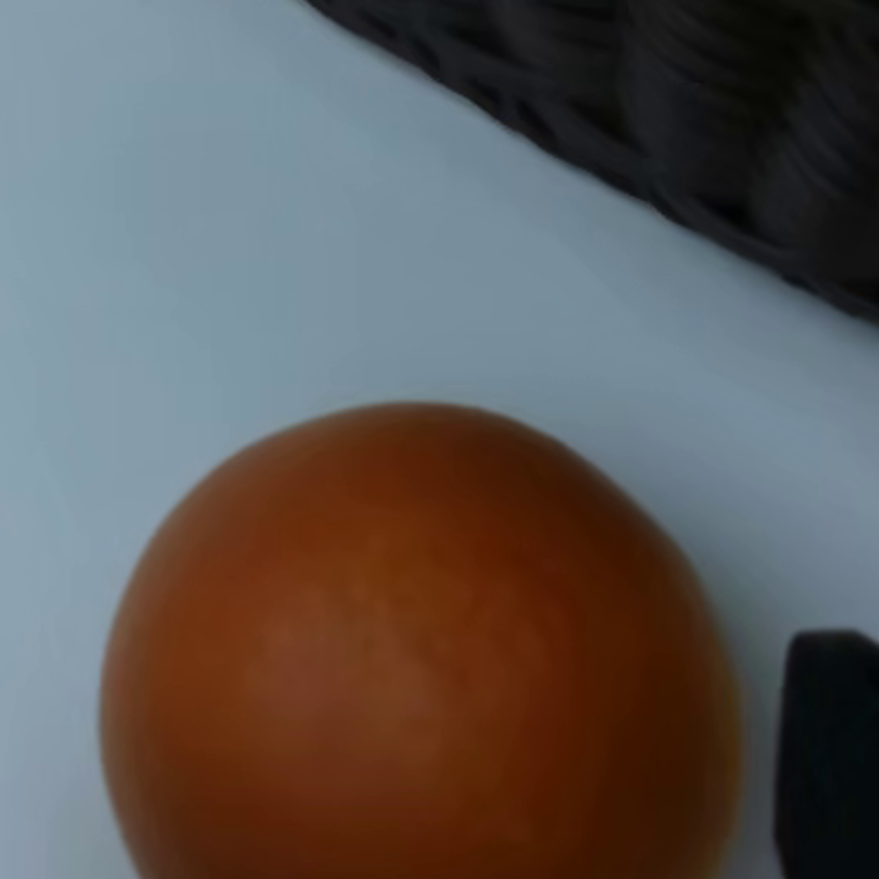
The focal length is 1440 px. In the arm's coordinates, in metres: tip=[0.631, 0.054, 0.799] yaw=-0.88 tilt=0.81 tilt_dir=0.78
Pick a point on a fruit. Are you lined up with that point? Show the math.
Fruit: at (417, 658)
Going straight down, the gripper lands at: (289, 731)
Gap right in the image ≈ 0.011 m
Gap up in the image ≈ 0.006 m
Image right, in the arm's axes = (cos(yaw), sin(yaw)) = (cos(-0.88), sin(-0.88)) = (0.637, -0.771)
Image up, in the arm's axes = (-sin(yaw), cos(yaw)) = (0.771, 0.637)
Move = gap right · image right + gap up · image up = 0.011 · (0.637, -0.771) + 0.006 · (0.771, 0.637) = (0.012, -0.005) m
Target = tip + move = (0.631, 0.054) + (0.012, -0.005) = (0.643, 0.049) m
Length of the move = √(0.012² + (-0.005)²) = 0.013 m
Lined up (within 0.02 m)? 0.013 < 0.02, so yes
